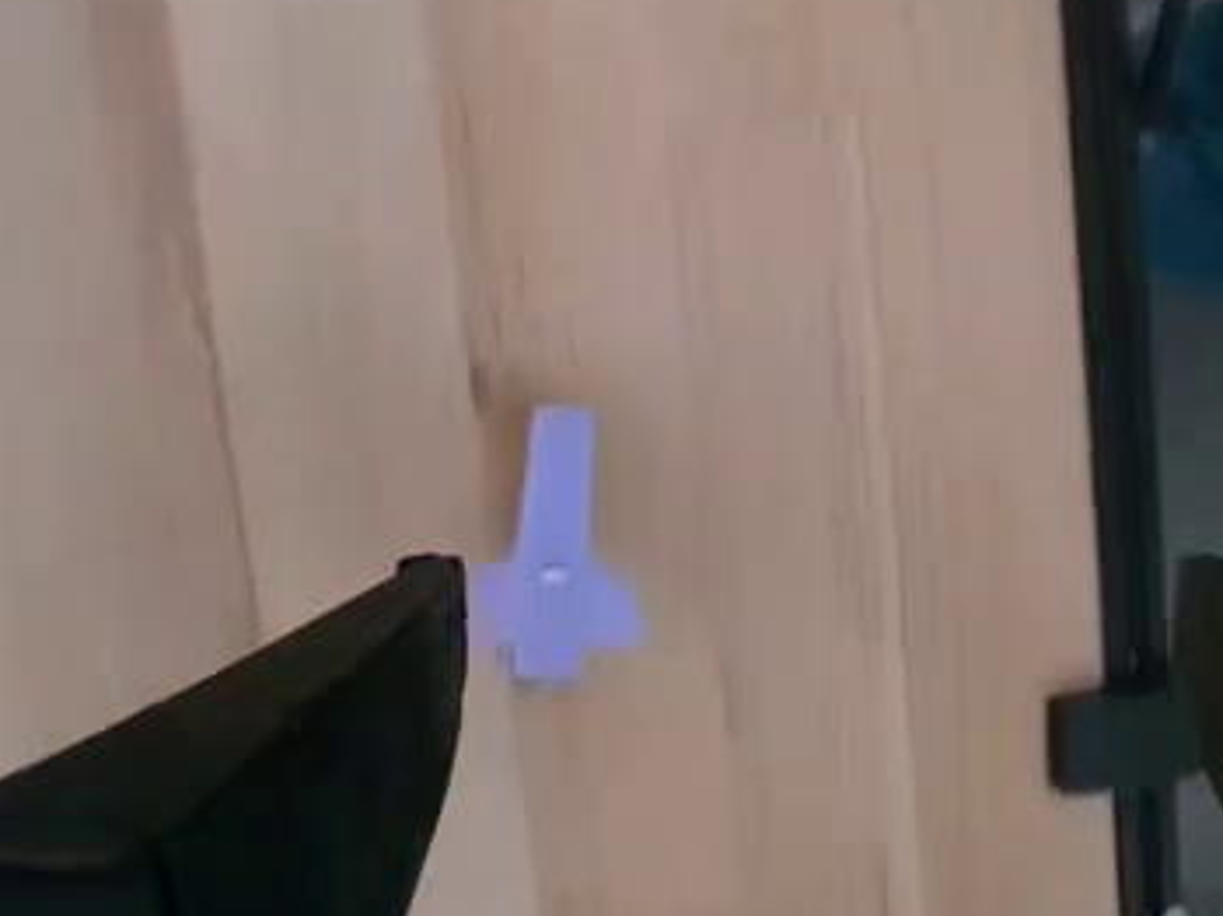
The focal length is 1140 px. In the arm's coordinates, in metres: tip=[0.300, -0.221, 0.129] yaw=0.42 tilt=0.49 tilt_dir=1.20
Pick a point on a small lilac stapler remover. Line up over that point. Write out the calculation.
Small lilac stapler remover: at (546, 568)
Going straight down, the gripper lands at: (575, 517)
Gap right in the picture: about -0.006 m
Gap up in the picture: about -0.008 m
Picture right, in the arm's axes = (cos(yaw), sin(yaw)) = (cos(0.42), sin(0.42)) = (0.913, 0.408)
Picture up, in the arm's axes = (-sin(yaw), cos(yaw)) = (-0.408, 0.913)
Move = gap right * picture right + gap up * picture up = -0.006 * (0.913, 0.408) + (-0.008) * (-0.408, 0.913) = (-0.002, -0.010) m
New position = tip + move = (0.300, -0.221) + (-0.002, -0.010) = (0.298, -0.231) m
Distance to move = sqrt((-0.002)^2 + (-0.010)^2) = 0.010 m
Lined up before the move (within 0.02 m)? 0.010 < 0.02, so yes
